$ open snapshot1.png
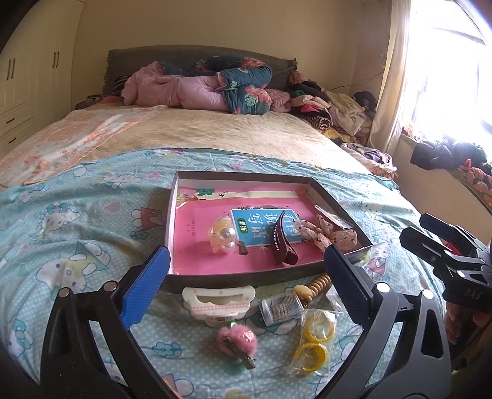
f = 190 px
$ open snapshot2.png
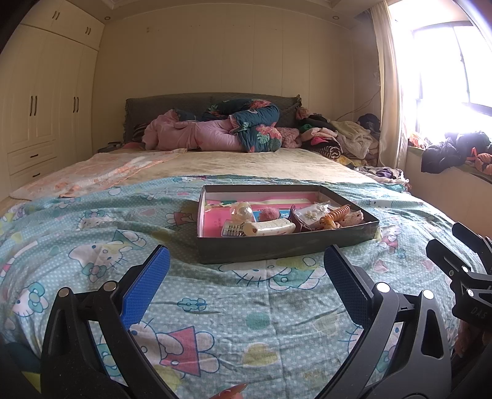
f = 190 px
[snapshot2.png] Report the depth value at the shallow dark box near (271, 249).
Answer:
23.5 cm
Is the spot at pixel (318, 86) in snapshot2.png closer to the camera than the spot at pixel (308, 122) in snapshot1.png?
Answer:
no
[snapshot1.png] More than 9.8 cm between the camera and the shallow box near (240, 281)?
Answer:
yes
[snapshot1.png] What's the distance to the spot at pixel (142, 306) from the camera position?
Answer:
6.8 cm
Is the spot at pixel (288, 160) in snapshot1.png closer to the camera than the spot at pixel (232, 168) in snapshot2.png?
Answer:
yes
